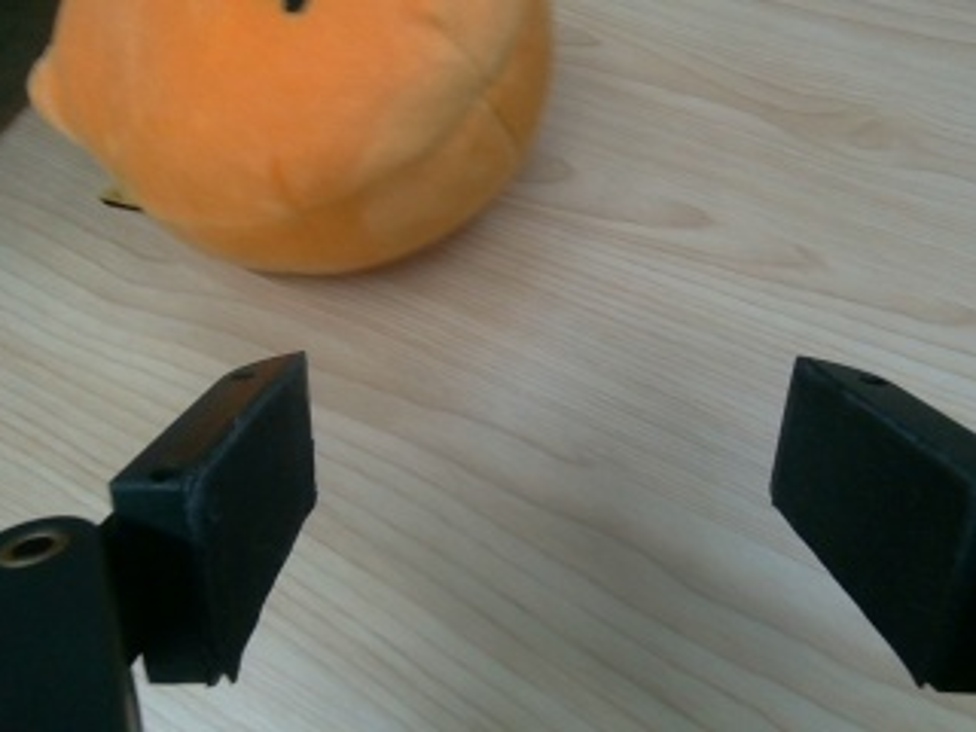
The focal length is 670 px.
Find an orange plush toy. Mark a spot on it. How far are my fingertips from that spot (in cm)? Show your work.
Where the fingertips would meet: pixel (530, 404), depth ≈ 11.2 cm
Orange plush toy: pixel (309, 129), depth ≈ 14.8 cm
Ahead = object depth - fingertip depth = 14.8 - 11.2 = 3.6 cm
Right of the fingertips ≈ -4.6 cm
Down from the fingertips ≈ -5.9 cm
Total distance = sqrt(ahead^2 + right^2 + down^2) = sqrt(3.6^2 + (-4.6)^2 + (-5.9)^2) = 8.3 cm
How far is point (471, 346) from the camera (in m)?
0.208
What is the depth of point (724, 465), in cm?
18.7
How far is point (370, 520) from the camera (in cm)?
18.8
